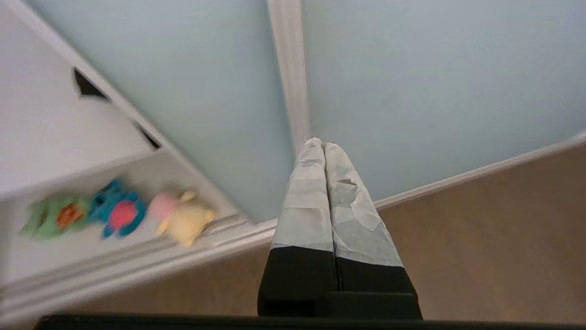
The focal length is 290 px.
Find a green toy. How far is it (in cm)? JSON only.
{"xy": [57, 213], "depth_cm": 87.0}
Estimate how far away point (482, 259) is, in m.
0.932
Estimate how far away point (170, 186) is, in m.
0.970
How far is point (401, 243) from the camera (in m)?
0.960
